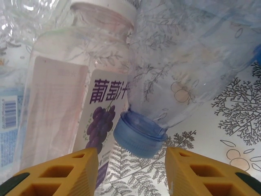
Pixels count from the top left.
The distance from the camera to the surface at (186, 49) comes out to 12 centimetres.
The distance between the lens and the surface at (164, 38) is 12 centimetres.
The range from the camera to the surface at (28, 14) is 18 centimetres.
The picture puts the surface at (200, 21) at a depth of 11 centimetres.
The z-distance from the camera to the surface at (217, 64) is 11 centimetres.
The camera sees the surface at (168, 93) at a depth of 12 centimetres.
